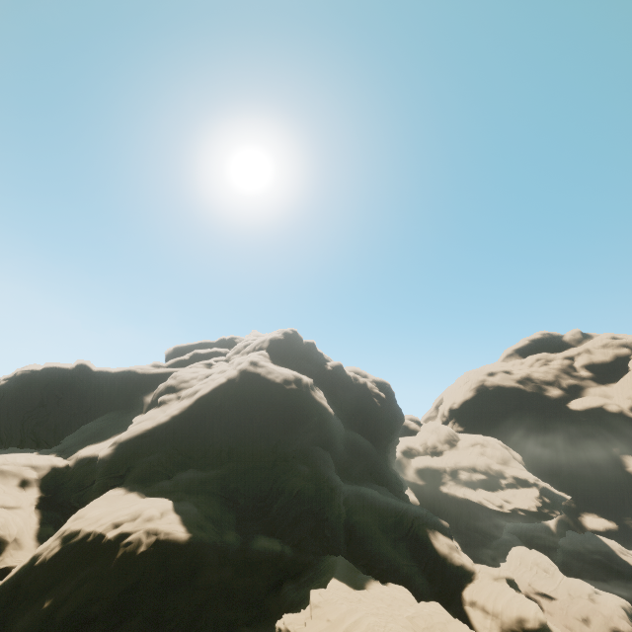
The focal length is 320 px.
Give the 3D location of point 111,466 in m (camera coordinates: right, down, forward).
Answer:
(-18.39, 13.52, 28.36)

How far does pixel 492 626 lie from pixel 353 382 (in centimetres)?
3692

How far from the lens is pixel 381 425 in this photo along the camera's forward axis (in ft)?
177

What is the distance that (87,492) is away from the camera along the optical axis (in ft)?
90.2

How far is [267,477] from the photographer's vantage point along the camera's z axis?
32344 millimetres

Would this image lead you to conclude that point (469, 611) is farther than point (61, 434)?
No

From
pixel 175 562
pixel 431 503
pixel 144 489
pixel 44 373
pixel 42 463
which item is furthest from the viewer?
pixel 431 503

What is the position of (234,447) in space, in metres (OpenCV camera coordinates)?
(-8.62, 13.95, 33.44)

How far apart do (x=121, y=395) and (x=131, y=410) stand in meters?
3.61

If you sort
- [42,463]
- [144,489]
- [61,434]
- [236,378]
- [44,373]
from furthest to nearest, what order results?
[44,373] > [61,434] > [236,378] > [42,463] > [144,489]

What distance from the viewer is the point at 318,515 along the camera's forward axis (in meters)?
29.5

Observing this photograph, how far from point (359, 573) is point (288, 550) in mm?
5718

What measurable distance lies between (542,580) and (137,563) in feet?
173

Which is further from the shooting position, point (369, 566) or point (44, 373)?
point (44, 373)

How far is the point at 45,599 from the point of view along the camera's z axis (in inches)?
679

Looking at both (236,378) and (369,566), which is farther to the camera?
(236,378)

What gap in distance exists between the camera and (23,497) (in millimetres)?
24750

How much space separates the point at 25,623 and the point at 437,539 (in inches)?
1383

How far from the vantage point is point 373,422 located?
53656 millimetres

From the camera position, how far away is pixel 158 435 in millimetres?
31719

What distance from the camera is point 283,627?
16188 millimetres

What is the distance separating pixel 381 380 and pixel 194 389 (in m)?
40.2

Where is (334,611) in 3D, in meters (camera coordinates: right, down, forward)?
(0.98, 15.82, 16.91)
